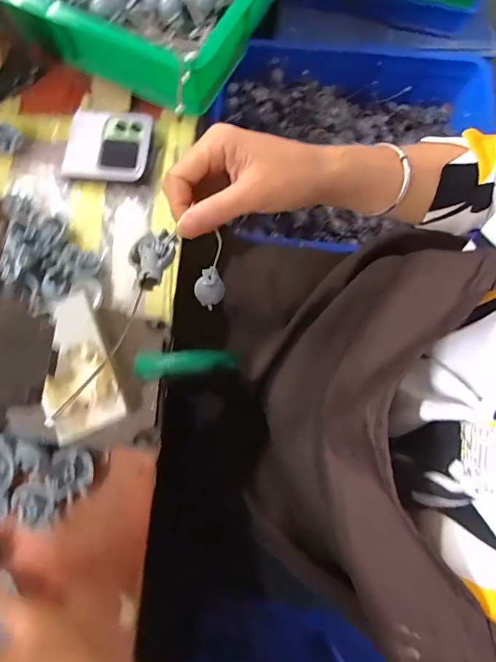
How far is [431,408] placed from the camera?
0.805 feet

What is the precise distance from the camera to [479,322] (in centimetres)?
25.1

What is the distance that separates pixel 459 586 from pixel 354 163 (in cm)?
25.0

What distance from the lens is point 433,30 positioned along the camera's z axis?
40.18 inches

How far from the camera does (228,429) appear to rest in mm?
513

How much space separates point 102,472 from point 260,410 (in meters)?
0.20

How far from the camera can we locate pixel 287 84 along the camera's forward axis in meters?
1.00

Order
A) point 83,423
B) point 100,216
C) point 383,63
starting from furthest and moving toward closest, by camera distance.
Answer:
point 383,63 > point 100,216 > point 83,423

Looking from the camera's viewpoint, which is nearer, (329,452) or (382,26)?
(329,452)

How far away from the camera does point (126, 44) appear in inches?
14.03

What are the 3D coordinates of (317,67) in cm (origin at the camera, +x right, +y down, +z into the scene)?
(15.7, -64.3, 95.1)

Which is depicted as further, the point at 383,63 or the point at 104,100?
the point at 383,63

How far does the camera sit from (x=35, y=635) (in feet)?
0.89

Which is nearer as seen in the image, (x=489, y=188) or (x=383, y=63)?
(x=489, y=188)

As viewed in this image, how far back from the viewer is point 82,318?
0.34 meters

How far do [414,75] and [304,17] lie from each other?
323 millimetres

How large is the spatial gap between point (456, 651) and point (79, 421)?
267 mm

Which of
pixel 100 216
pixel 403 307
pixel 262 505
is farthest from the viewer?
pixel 262 505

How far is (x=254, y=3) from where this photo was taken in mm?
395

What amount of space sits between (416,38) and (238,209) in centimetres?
111.2

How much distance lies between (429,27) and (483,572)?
123.1 cm

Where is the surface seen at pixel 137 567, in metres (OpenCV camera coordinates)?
(-0.099, 0.192, 0.379)

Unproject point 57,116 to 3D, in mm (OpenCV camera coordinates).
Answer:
(-228, -256, 442)
